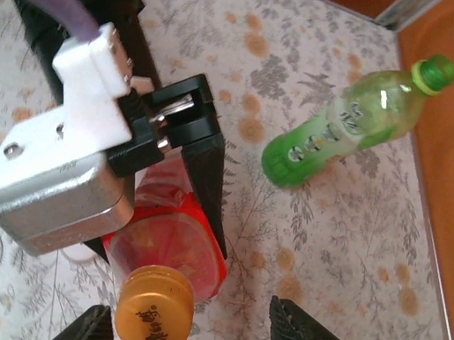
**In standard image coordinates, is the x value of the orange cap at (157, 304) less than half the image width?**
yes

**To hide the part of the floral cloth at (337, 245), which half of the photo should you cover, the left or right?**
right

**With pixel columns counted from the left edge, is the orange cap at (157, 304)'s column minus the centre column negative or positive?**
negative

**Which wording, farther from or closer to, turns 'the orange cap at (157, 304) is ___ the lens than the green bottle at (375, 110)' into a correct statement?**
closer to

**If a portrait-mode effect kept the foreground crisp and blurred the background, which of the orange cap at (157, 304) or the green bottle at (375, 110) would end up sharper?**
the orange cap

